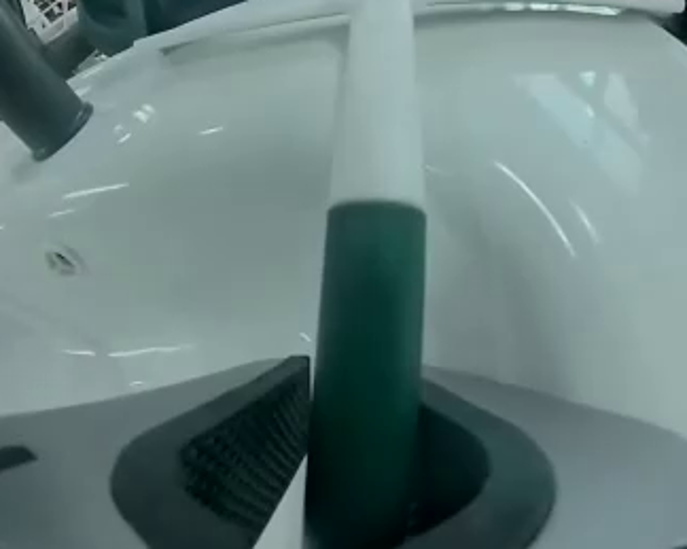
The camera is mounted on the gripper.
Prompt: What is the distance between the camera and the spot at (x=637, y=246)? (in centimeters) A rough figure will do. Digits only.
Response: 8

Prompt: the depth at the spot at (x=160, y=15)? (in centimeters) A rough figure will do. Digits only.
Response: 30

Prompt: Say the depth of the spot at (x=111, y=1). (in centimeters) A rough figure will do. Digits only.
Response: 29

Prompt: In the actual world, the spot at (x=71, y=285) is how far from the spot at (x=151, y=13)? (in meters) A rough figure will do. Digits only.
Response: 0.40

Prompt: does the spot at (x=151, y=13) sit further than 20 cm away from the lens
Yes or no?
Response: yes

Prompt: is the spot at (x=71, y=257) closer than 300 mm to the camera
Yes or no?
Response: yes

